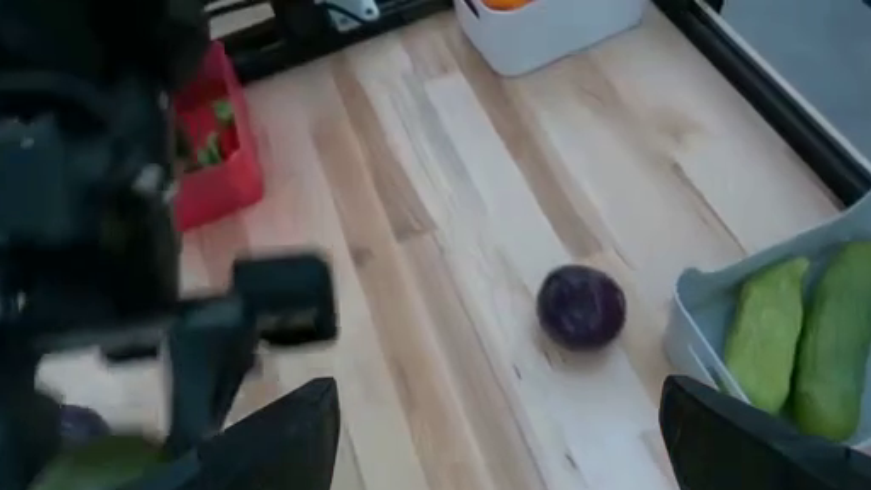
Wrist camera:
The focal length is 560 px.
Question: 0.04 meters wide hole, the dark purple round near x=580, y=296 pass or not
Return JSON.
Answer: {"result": false}

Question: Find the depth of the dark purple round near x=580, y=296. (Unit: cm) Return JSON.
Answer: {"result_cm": 39.2}

